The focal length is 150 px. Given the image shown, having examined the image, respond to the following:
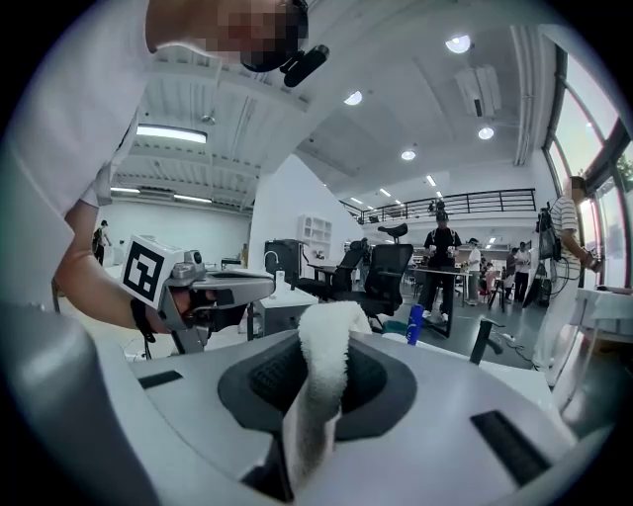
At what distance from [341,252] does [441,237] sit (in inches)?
130.23

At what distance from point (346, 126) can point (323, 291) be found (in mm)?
6107

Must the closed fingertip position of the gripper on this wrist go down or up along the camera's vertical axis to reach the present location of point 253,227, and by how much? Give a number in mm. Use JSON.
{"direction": "up", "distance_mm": 575}

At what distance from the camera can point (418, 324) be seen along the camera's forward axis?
1.638 feet

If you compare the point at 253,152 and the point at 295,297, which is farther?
the point at 253,152

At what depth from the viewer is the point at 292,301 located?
3.561 feet

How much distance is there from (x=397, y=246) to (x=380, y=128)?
5.664 metres

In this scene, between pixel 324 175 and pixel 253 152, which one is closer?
pixel 253 152

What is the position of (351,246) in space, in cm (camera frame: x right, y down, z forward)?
(47.2, -11.5, 221.4)

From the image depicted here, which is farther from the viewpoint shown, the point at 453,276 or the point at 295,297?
the point at 453,276

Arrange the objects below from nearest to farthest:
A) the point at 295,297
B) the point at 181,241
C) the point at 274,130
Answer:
1. the point at 295,297
2. the point at 274,130
3. the point at 181,241

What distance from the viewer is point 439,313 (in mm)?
2269

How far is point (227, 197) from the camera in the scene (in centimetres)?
425.5

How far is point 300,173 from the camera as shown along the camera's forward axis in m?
4.056

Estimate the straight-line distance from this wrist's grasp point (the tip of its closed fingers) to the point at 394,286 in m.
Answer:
1.299

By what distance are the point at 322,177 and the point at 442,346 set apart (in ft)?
29.310

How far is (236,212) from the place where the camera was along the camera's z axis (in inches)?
206.24

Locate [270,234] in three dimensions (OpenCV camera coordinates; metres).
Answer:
(-1.160, -0.458, 3.395)

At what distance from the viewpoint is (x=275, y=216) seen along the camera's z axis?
3.526m

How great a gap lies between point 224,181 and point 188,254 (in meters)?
4.767

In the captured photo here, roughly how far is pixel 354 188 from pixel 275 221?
661.0cm

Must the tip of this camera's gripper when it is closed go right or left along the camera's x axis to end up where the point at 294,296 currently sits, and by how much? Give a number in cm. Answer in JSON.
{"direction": "left", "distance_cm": 20.8}

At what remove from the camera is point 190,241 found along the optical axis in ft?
14.667

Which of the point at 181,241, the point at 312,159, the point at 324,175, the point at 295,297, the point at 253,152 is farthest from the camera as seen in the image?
the point at 324,175

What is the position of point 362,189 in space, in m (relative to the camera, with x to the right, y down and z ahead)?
(2.461, -3.785, 8.143)

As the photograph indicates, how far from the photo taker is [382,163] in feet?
22.048

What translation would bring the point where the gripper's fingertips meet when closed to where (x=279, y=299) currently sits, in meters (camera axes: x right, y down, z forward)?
(-0.307, 0.300, 1.002)
